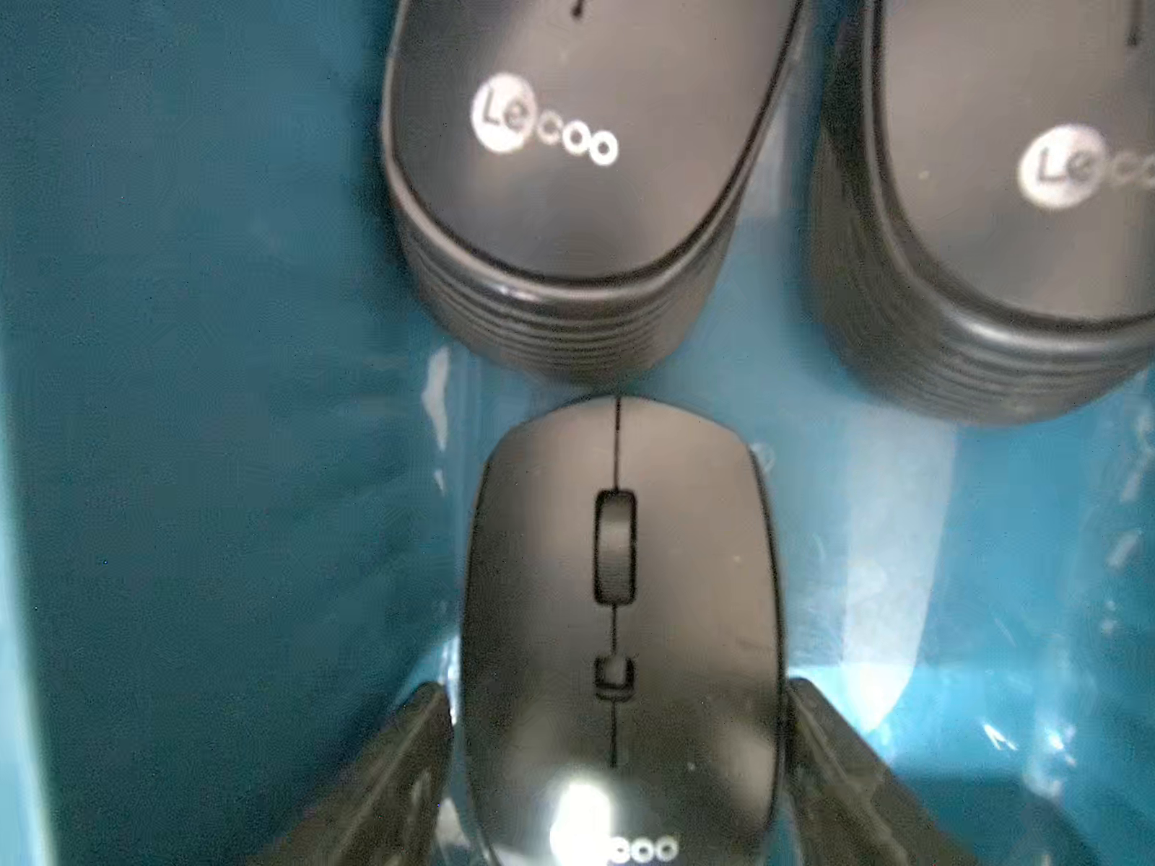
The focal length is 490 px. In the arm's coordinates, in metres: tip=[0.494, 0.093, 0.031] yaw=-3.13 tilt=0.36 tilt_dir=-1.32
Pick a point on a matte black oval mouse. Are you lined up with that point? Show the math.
Matte black oval mouse: pixel (617, 621)
Going straight down, the gripper lands at: (615, 708)
Offset right in the image ≈ 0.001 m
Offset up in the image ≈ 0.024 m
Image right, in the arm's axes = (cos(yaw), sin(yaw)) = (cos(-3.13), sin(-3.13)) = (-1.000, -0.012)
Image up, in the arm's axes = (-sin(yaw), cos(yaw)) = (0.012, -1.000)
Move = offset right × image right + offset up × image up = 0.001 × (-1.000, -0.012) + 0.024 × (0.012, -1.000) = (-0.001, -0.024) m
New position = tip + move = (0.494, 0.093) + (-0.001, -0.024) = (0.493, 0.069) m
Distance to move = √((-0.001)² + (-0.024)²) = 0.024 m
Lined up (within 0.02 m)? 0.024 ≥ 0.02, so no
